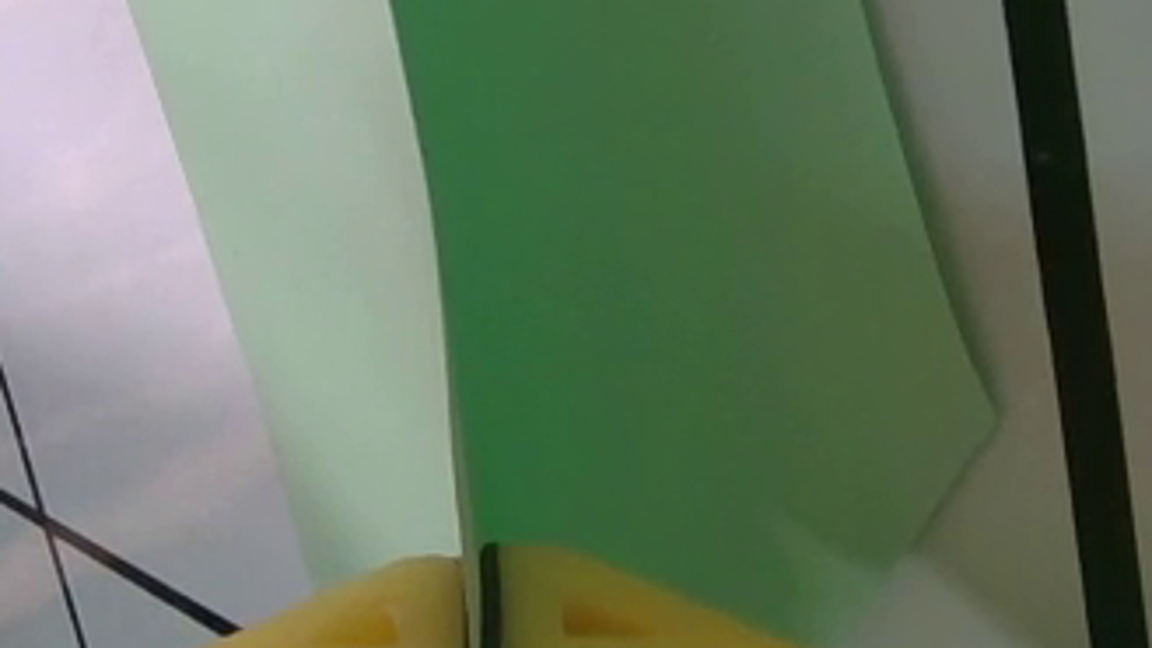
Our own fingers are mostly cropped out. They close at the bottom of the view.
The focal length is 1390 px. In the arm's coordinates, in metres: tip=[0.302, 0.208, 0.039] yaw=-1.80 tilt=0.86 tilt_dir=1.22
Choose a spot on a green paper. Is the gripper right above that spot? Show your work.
Green paper: pixel (691, 334)
Going straight down, the gripper lands at: (725, 478)
Offset right in the image ≈ -0.005 m
Offset up in the image ≈ 0.011 m
Image right, in the arm's axes = (cos(yaw), sin(yaw)) = (cos(-1.80), sin(-1.80)) = (-0.227, -0.974)
Image up, in the arm's axes = (-sin(yaw), cos(yaw)) = (0.974, -0.227)
Move = offset right · image right + offset up · image up = -0.005 · (-0.227, -0.974) + 0.011 · (0.974, -0.227) = (0.012, 0.002) m
Target = tip + move = (0.302, 0.208) + (0.012, 0.002) = (0.314, 0.210) m
Distance to move = √(0.012² + 0.002²) = 0.012 m
Lined up (within 0.02 m)? 0.012 < 0.02, so yes
